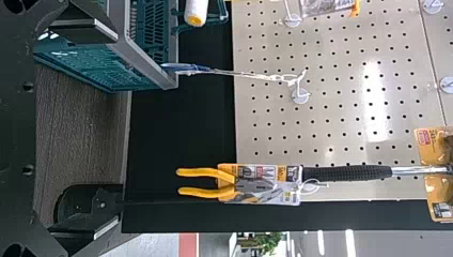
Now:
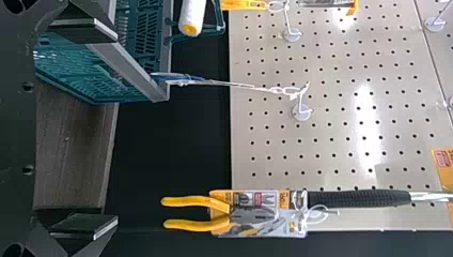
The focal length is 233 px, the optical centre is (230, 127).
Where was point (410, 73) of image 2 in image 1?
[405, 56]
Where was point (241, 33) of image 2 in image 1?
[244, 20]
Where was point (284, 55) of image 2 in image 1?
[285, 41]
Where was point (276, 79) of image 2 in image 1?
[276, 65]
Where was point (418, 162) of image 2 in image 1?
[405, 140]
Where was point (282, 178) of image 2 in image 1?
[282, 156]
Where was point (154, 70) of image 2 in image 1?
[163, 59]
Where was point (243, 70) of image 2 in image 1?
[245, 56]
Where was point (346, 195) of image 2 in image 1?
[336, 170]
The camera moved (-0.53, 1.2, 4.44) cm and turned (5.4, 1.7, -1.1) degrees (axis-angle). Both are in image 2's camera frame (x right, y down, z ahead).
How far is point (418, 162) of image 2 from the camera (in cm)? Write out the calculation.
Match in image 1: (405, 140)
Lens distortion: small
With the camera's turn undone = (405, 140) rotated by (-5.4, -1.7, 1.1) degrees = (396, 165)
Shift in x = 396 - 418 = -22 px
Pixels from centre = 396 - 230 = 166 px
Depth = (focal length × move right - pixels from centre × move ahead) / shift = (233 × (-0.53) - 166 × 4.44) / (-22) = (-123.49 - 737.04) / (-22) = -860.53 / (-22) = 39.1 cm
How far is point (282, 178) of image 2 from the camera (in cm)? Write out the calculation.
Match in image 1: (282, 156)
Lens distortion: small
With the camera's turn undone = (282, 156) rotated by (-5.4, -1.7, 1.1) degrees = (275, 179)
Shift in x = 275 - 282 = -7 px, too small to triangulate
Depth ≈ 41.2 cm
